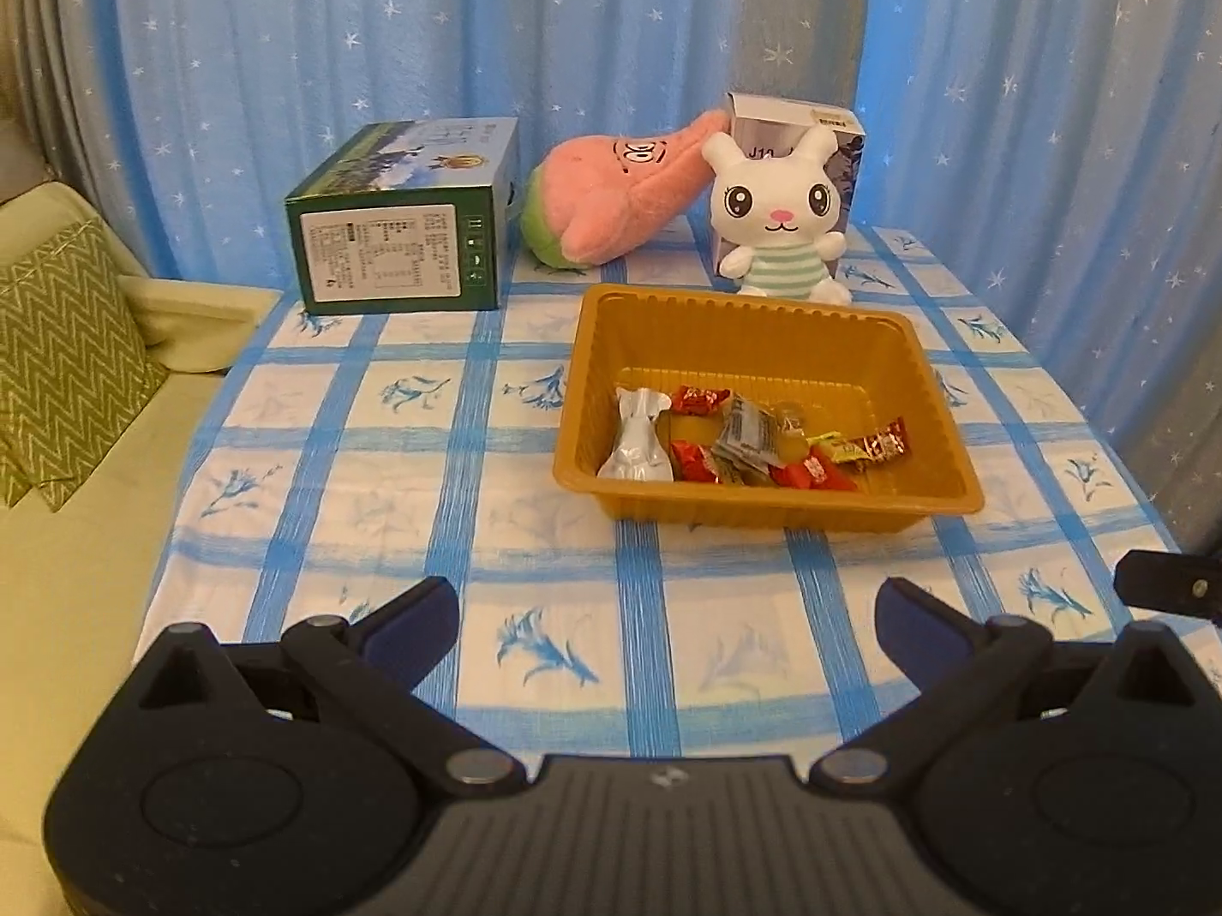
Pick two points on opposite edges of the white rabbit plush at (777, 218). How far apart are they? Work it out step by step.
Real size ≈ 12.1 cm
Edges: (712, 225), (838, 213)
Size in pixels = √((838 - 712)² + (225 - 213)²) = 127 px
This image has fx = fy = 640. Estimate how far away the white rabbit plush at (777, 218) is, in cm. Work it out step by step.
Distance = focal length · real size / size in pixels = 640 · 12.1 / 127 = 61.0 cm
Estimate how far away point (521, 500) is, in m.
0.43
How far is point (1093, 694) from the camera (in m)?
0.06
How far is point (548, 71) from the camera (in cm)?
77.5
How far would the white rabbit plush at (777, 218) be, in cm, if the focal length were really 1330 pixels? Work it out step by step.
Distance = focal length · real size / size in pixels = 1330 · 12.1 / 127 = 126.7 cm
